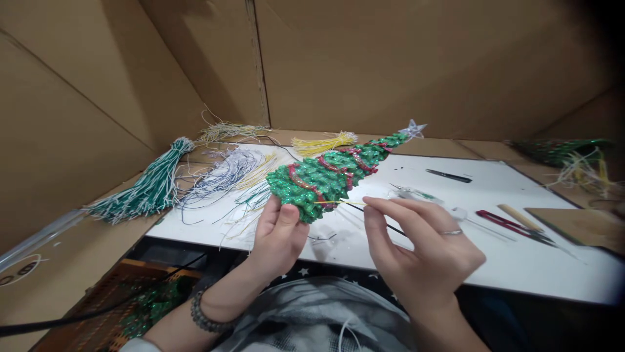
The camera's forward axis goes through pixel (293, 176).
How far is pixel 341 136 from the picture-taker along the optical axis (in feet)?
1.740

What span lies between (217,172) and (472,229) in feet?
1.819

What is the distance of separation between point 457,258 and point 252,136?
605mm

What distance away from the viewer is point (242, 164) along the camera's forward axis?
43.8 cm

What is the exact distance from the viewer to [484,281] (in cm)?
21.4

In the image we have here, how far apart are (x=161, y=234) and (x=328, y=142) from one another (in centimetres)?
50.0

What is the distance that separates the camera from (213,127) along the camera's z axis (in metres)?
0.623

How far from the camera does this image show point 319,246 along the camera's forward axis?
0.835 ft

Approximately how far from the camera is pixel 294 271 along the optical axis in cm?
36.8

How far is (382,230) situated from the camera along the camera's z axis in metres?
0.140

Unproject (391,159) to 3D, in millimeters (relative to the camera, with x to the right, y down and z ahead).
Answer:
(308, -69, 485)

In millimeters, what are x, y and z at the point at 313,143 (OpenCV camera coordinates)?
(64, -138, 498)

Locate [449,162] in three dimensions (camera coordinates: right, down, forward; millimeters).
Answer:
(480, -57, 476)

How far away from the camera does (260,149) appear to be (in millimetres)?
518

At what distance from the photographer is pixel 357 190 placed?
373 mm

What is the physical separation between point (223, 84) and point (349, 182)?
625mm
